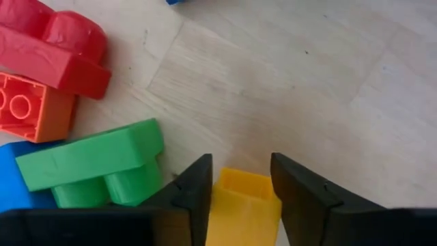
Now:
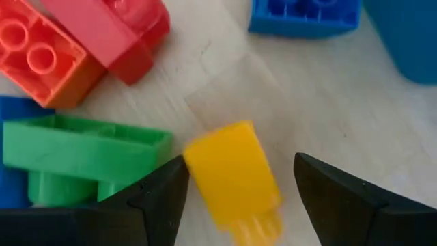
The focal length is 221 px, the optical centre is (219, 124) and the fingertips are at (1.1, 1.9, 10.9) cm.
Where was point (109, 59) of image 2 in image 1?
[57, 83]
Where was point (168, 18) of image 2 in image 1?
[99, 29]
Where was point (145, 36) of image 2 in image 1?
[83, 52]
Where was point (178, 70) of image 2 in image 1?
[131, 68]
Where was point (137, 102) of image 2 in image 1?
[112, 109]
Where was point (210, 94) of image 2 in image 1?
[165, 75]
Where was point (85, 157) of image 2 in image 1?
[80, 162]
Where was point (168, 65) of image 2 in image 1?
[122, 68]
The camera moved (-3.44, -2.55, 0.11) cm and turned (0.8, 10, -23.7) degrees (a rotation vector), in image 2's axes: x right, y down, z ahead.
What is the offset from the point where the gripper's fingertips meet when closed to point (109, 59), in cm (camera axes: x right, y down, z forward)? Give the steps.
Match in image 1: (57, 83)
Lens distortion: small
Corrected for the turn = (57, 83) rotated by (-0.8, -10, 23.7) degrees = (27, 1)
Shift in x = 27 - 109 = -82 px
Pixels from centre = 27 - 219 = -192 px
Depth = (focal length * move right - pixels from centre * move ahead) / shift = (221 * (-3.44) - (-192) * 0.11) / (-82) = (-760.24 - (-21.12)) / (-82) = -739.12 / (-82) = 9.0 cm
Right of the camera = (x - centre x) * depth / focal length = (109 - 219) * 9.0 / 221 = -4.5 cm
Down from the camera = (y - centre y) * depth / focal length = (59 - 124) * 9.0 / 221 = -2.6 cm
Offset = (right, down, depth) - fingertips = (-4.5, -2.6, 9.0) - (1.1, 1.9, 10.9) = (-5.6, -4.5, -1.9) cm
Between the fingers? no
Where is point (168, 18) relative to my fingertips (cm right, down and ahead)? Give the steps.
Match in image 1: (99, 29)
Lens distortion: small
Corrected for the turn = (99, 29) rotated by (-0.8, -10, 23.7) degrees = (101, -29)
Shift in x = 101 - 168 = -67 px
Pixels from centre = 101 - 219 = -118 px
Depth = (focal length * move right - pixels from centre * move ahead) / shift = (221 * (-3.44) - (-118) * 0.11) / (-67) = (-760.24 - (-12.98)) / (-67) = -747.26 / (-67) = 11.2 cm
Right of the camera = (x - centre x) * depth / focal length = (168 - 219) * 11.2 / 221 = -2.6 cm
Down from the camera = (y - centre y) * depth / focal length = (18 - 124) * 11.2 / 221 = -5.4 cm
Offset = (right, down, depth) - fingertips = (-2.6, -5.4, 11.2) - (1.1, 1.9, 10.9) = (-3.7, -7.3, 0.3) cm
Between the fingers? no
